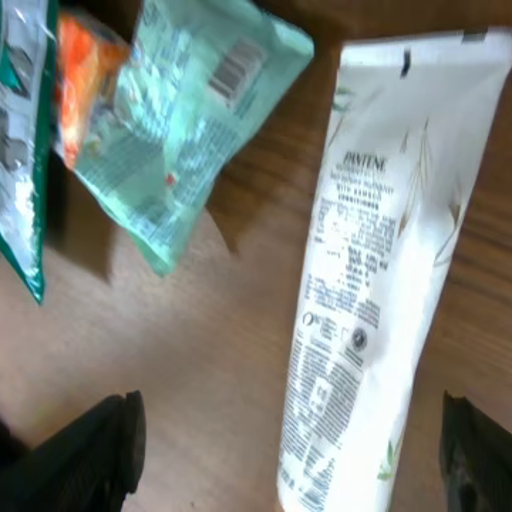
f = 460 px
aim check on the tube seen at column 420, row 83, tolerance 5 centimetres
no
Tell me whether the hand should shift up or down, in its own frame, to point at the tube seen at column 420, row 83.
up
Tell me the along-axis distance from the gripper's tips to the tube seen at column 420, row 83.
9.4 centimetres
